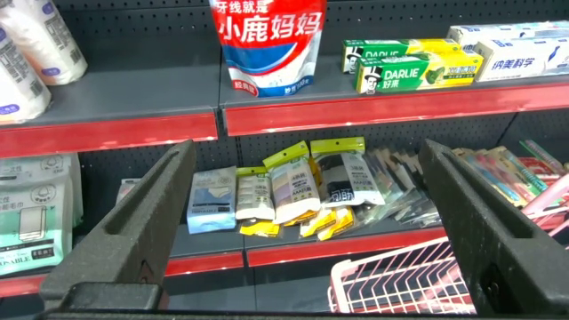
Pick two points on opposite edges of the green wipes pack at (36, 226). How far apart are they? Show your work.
True size ≈ 19.5 cm
Edges: (36, 183), (36, 268)
Size in the image = 268 − 183 = 85 px
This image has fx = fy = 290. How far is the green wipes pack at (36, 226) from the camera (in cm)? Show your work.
Distance = focal length × true size ÷ size in the image = 290 × 19.5 ÷ 85 = 66.5 cm
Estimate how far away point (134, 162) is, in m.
0.835
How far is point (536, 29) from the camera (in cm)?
51.0
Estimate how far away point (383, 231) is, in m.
0.753
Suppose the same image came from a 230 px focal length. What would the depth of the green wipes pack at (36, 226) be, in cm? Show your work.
Distance = focal length × true size ÷ size in the image = 230 × 19.5 ÷ 85 = 52.8 cm
